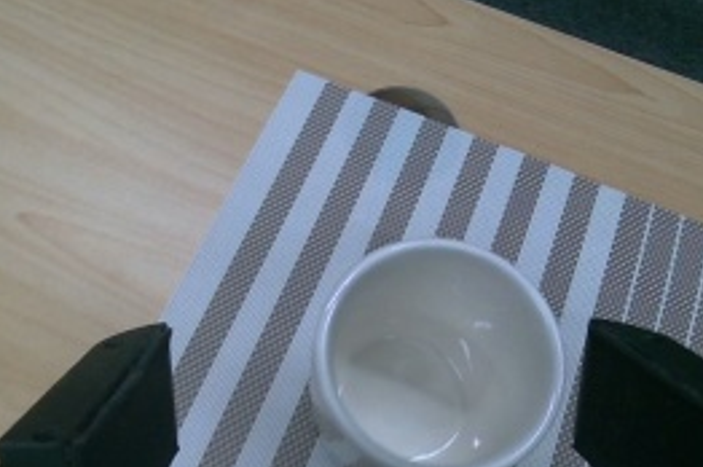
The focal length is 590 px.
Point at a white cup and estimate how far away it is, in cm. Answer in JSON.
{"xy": [438, 350], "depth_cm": 20.1}
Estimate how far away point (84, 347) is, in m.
0.211
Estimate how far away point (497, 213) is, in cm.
23.7
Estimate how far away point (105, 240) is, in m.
0.225
